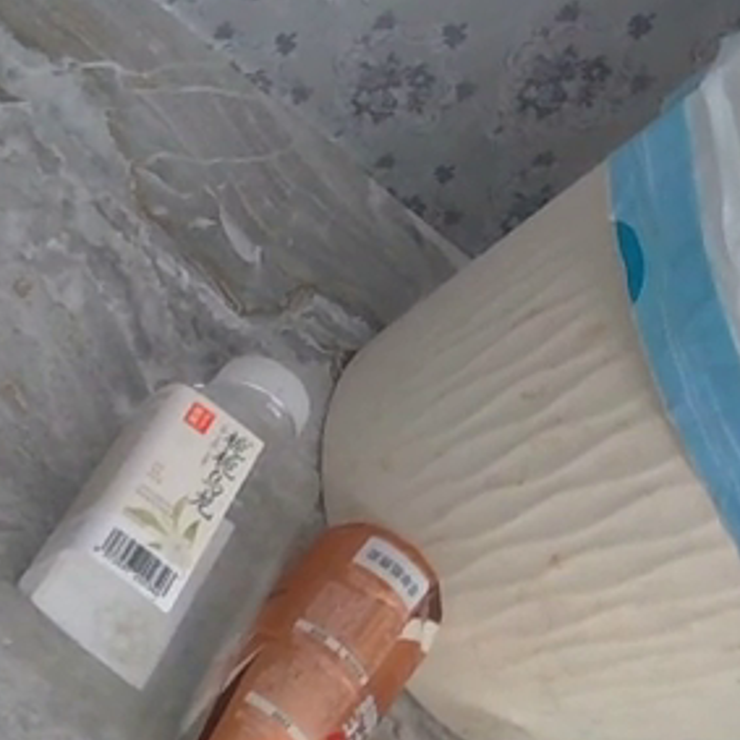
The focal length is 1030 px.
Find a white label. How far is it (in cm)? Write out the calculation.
Position in the image: (380, 555)
Endpoints: (364, 546), (425, 596)
Span in pixels = √((425 - 364)² + (596 - 546)²) = 79 px
Real span ≈ 2.7 cm
Depth = focal length × real span / span in pixels = 1030 × 2.7 / 79 = 35.2 cm
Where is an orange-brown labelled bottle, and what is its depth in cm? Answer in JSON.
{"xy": [341, 639], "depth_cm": 34.1}
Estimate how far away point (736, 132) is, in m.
0.291
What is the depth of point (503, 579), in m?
0.364
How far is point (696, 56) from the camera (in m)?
0.486
